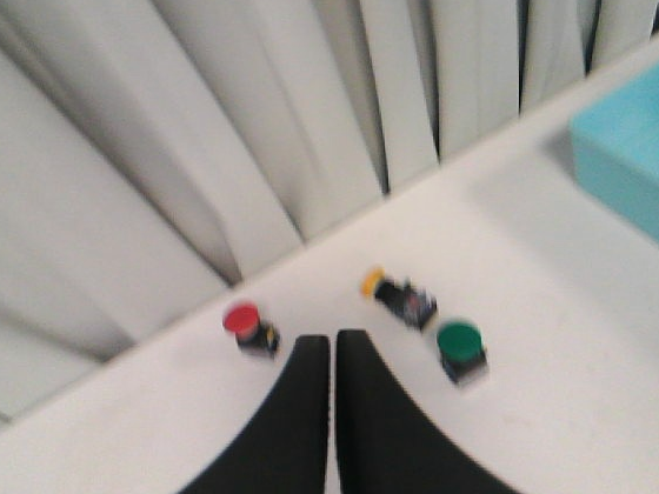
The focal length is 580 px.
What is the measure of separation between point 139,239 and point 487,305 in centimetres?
35.5

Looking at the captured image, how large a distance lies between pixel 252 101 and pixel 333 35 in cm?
9.9

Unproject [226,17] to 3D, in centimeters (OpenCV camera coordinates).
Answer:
(-8.3, -18.5, 46.1)

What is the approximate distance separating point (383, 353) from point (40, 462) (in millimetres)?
387

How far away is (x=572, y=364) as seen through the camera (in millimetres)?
536

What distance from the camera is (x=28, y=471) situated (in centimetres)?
64.1

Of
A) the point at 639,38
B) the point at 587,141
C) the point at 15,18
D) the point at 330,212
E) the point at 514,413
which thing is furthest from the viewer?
the point at 639,38

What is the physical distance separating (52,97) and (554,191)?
51.8 centimetres

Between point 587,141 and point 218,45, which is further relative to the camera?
point 587,141

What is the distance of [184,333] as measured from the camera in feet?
2.24

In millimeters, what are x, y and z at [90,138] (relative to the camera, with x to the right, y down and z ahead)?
(-209, -95, 511)

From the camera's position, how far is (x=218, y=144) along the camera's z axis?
1.734 ft

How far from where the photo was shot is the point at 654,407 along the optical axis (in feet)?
1.62

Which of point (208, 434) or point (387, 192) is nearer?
point (208, 434)

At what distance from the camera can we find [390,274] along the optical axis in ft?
2.13

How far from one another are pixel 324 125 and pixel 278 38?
0.379 ft

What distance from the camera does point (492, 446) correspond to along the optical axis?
0.52m

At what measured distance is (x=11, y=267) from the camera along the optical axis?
547 mm

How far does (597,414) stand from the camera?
50.5 cm

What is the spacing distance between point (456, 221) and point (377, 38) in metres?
0.24

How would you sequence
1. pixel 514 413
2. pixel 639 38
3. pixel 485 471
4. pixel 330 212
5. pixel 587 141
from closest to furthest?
pixel 485 471, pixel 514 413, pixel 587 141, pixel 330 212, pixel 639 38

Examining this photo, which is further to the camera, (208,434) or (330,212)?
(330,212)

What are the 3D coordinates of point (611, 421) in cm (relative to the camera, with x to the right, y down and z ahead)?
(24.2, 15.0, 49.9)
